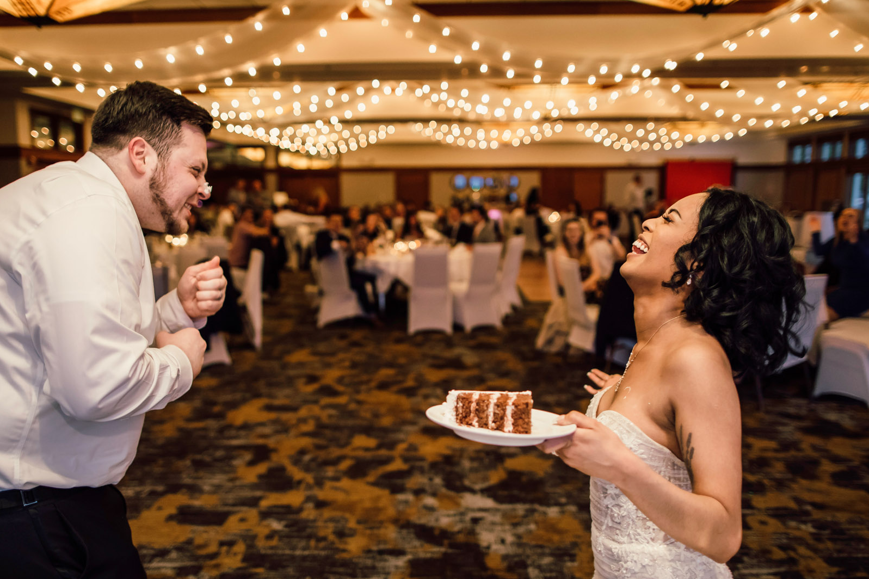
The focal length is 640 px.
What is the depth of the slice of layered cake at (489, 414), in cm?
126.2
